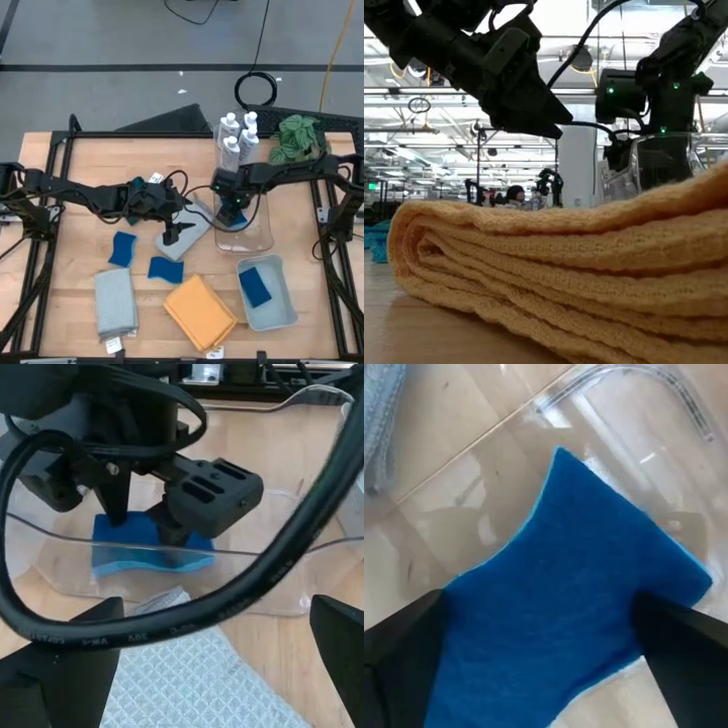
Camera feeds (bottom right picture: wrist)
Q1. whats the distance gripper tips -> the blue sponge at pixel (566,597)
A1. Roughly 0.9 centimetres.

